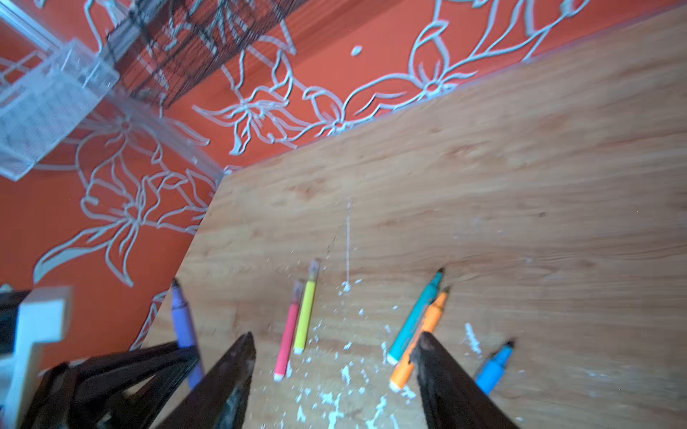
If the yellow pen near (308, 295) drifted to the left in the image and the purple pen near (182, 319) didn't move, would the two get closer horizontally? Yes
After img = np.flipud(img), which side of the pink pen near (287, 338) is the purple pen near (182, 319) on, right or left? Left
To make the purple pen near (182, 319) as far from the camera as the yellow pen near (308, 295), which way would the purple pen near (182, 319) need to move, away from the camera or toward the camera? Away from the camera
